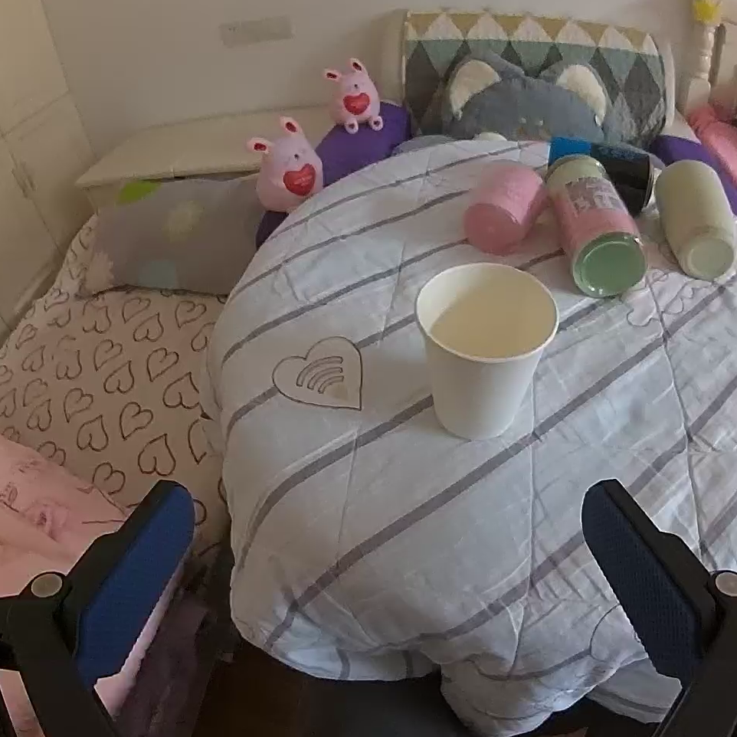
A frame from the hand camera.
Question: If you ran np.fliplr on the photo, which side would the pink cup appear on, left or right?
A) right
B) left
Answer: B)

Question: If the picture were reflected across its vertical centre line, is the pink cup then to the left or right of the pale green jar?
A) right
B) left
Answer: A)

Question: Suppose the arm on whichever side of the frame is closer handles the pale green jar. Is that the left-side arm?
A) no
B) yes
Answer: A)

